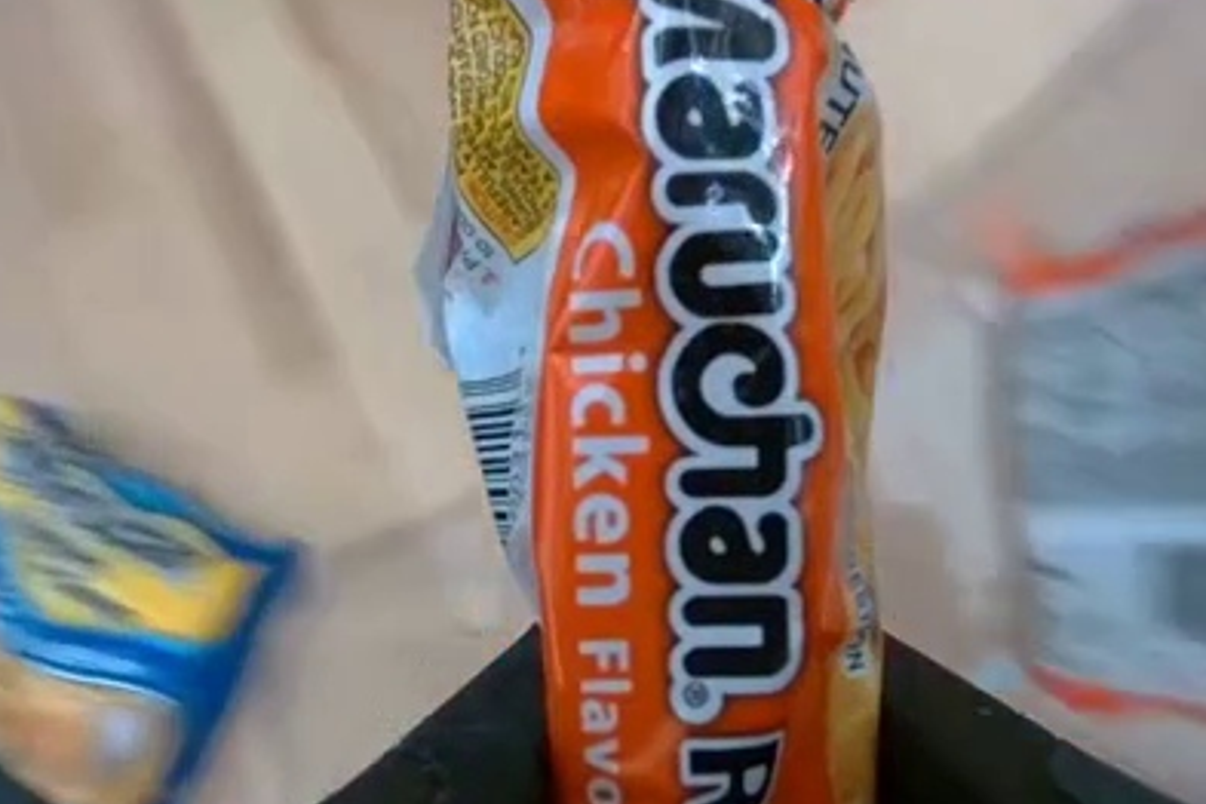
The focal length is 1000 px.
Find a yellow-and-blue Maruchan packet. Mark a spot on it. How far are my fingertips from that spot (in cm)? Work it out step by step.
Where the fingertips would meet: at (682, 656), depth ≈ 10.9 cm
Yellow-and-blue Maruchan packet: at (84, 593), depth ≈ 32.6 cm
Forward = object depth − fingertip depth = 32.6 − 10.9 = 21.7 cm
Right of the fingertips ≈ -17.5 cm
Down from the fingertips ≈ 1.7 cm
Straight-line distance = √(forward² + right² + down²) = √(21.7² + (-17.5)² + 1.7²) = 27.9 cm
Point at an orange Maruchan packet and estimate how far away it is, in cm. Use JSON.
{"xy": [652, 256], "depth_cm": 7.2}
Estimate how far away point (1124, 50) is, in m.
0.271
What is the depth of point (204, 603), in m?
0.313
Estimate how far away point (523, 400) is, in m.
0.080
